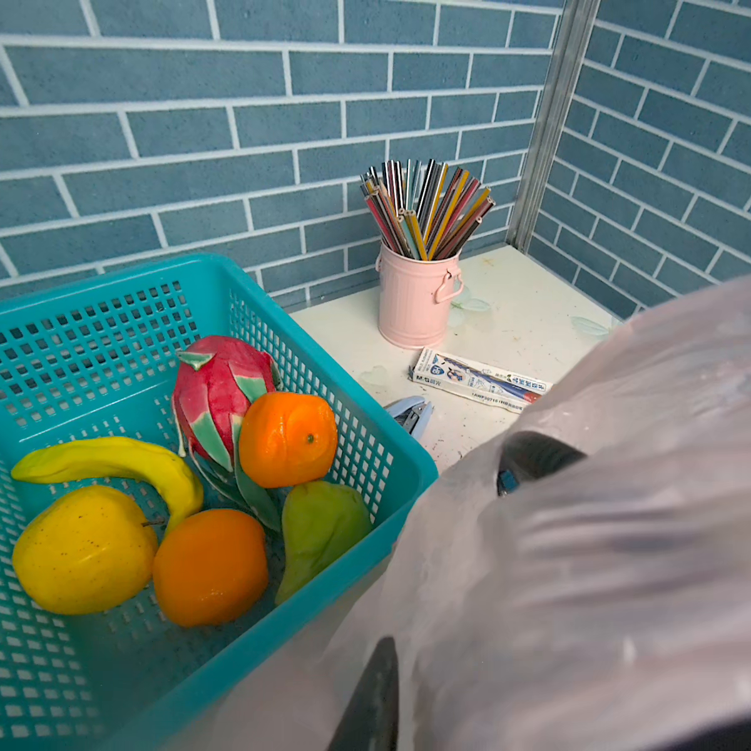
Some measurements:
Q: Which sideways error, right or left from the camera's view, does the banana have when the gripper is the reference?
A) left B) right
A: A) left
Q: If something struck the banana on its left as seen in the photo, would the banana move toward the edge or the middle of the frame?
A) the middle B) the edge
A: A) the middle
